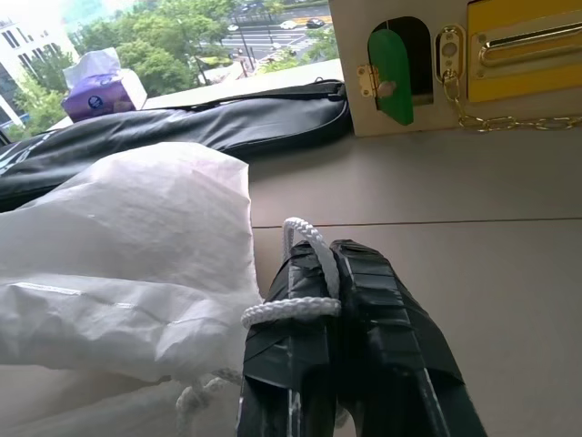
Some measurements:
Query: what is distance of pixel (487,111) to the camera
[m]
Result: Roughly 0.291 m.
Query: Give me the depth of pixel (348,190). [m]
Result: Roughly 0.292 m.
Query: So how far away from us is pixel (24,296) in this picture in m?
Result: Roughly 0.125 m.
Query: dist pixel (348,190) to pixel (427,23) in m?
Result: Roughly 0.135 m.
